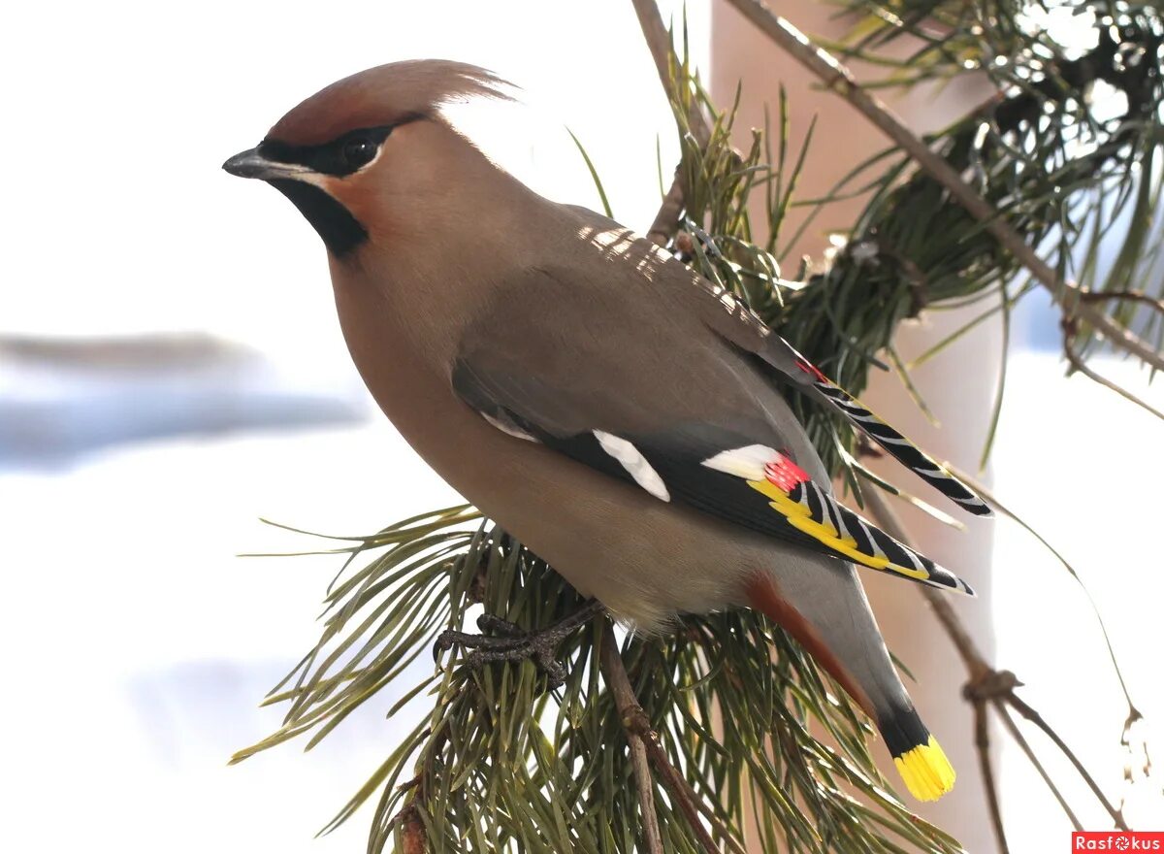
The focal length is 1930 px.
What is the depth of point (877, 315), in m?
0.400
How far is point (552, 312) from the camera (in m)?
0.370
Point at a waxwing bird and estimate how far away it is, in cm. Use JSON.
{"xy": [590, 387], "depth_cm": 36.6}
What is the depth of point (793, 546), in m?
0.366
